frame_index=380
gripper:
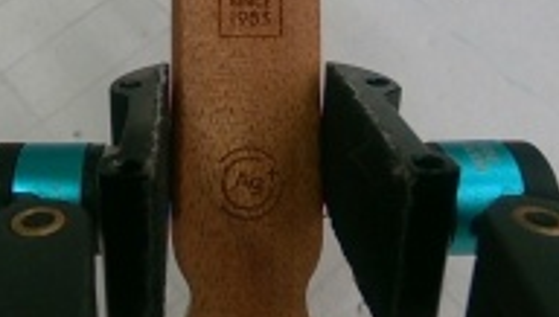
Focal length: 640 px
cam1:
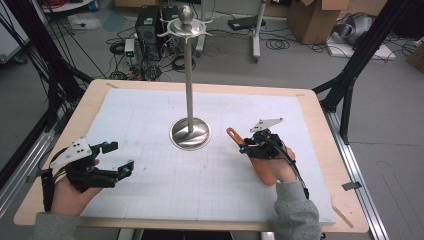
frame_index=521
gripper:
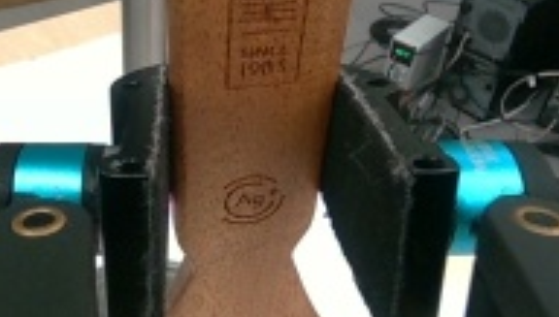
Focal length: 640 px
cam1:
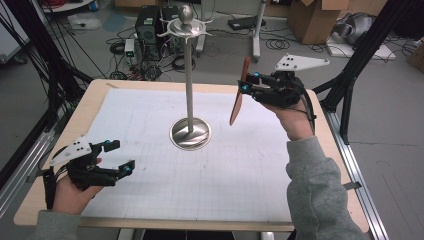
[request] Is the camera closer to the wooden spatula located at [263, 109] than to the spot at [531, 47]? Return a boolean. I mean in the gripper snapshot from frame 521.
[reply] True
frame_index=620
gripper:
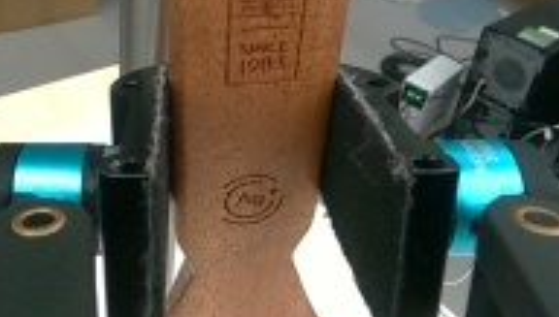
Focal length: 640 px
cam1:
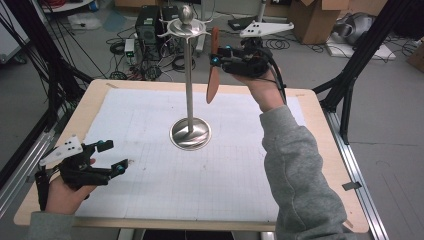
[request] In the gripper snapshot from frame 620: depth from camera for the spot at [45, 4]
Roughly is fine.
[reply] 195 centimeters
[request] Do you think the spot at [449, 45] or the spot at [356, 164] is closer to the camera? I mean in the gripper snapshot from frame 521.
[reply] The spot at [356, 164]
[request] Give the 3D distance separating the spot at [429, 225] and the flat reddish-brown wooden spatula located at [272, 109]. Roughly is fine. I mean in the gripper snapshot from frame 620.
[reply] 3 centimeters
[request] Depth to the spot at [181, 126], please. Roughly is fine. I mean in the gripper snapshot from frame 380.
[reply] 9 centimeters
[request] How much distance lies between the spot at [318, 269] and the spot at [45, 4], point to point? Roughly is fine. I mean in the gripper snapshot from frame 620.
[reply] 173 centimeters
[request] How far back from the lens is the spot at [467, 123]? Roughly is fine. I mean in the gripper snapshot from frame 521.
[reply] 179 centimeters
